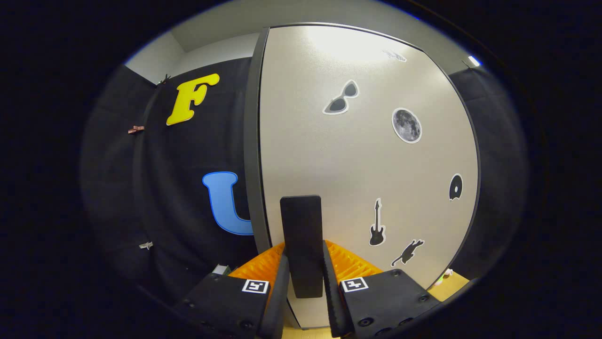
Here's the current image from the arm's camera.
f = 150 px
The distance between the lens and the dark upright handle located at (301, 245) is 10.1 cm.
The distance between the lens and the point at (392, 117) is 13.9 cm.
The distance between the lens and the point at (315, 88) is 13.6 cm.
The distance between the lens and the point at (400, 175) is 14.0 cm.
